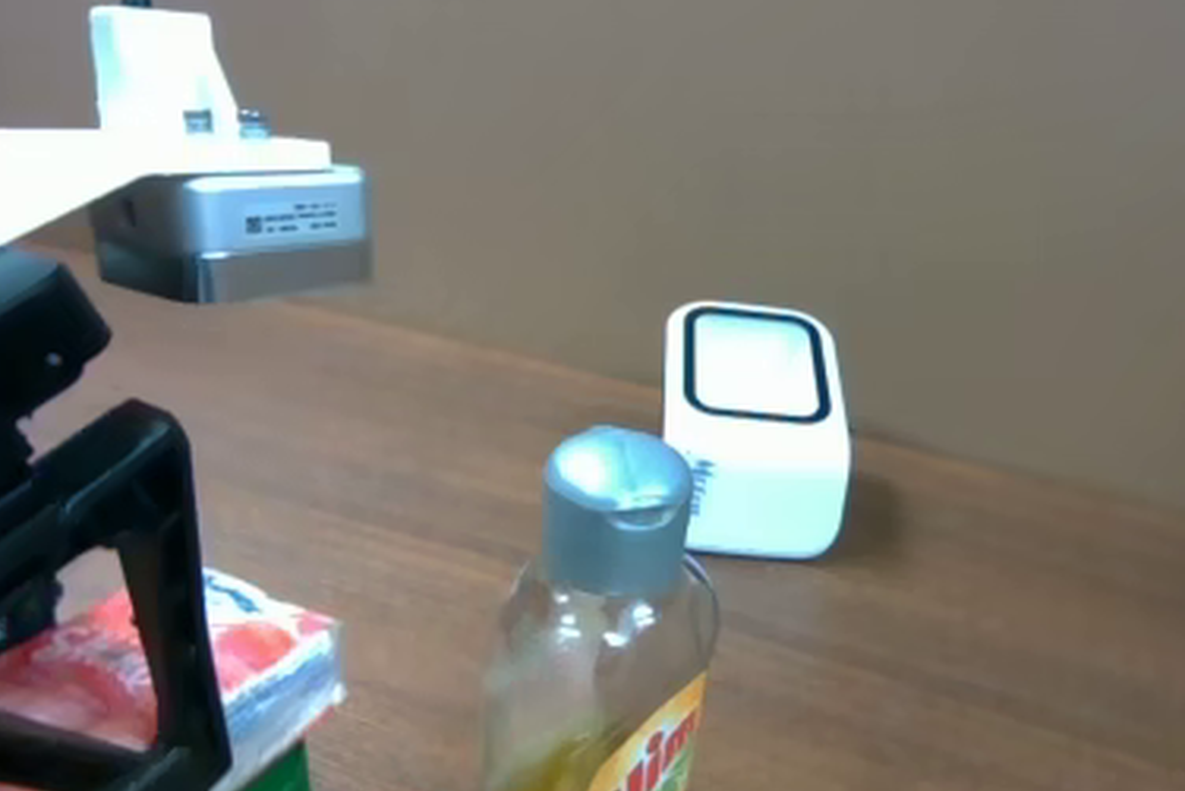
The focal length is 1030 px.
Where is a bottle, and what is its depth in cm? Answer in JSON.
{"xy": [609, 612], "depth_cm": 21.0}
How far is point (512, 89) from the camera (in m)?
0.616
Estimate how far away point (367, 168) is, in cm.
66.6
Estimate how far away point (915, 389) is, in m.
0.617
